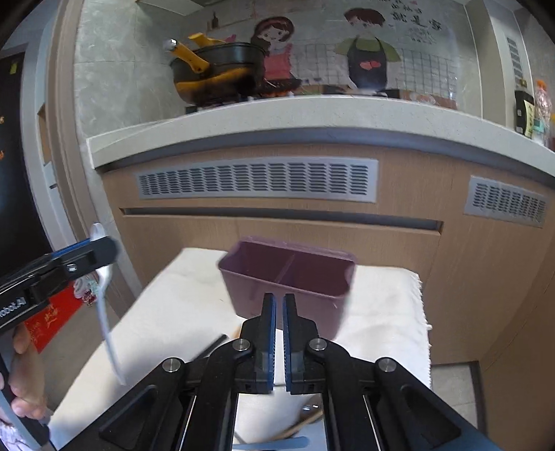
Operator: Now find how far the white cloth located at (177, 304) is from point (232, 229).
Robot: The Euclidean distance from point (232, 229) to the white cloth located at (177, 304) measures 20.8 cm.
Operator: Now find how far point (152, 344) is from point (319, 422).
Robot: The Euclidean distance from point (319, 422) to point (152, 344) measures 28.8 cm.
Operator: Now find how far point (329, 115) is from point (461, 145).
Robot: The Euclidean distance from point (461, 145) to point (329, 115) measures 24.7 cm.
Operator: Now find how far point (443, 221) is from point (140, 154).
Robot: The Euclidean distance from point (140, 154) to point (443, 221) measures 71.5 cm.
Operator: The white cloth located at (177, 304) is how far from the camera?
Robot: The estimated depth of the white cloth located at (177, 304) from the camera is 38.4 cm.
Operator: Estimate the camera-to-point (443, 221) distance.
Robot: Point (443, 221) has a depth from the camera of 35.3 cm.
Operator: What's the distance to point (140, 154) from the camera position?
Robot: In camera coordinates, point (140, 154) has a depth of 48.9 cm.
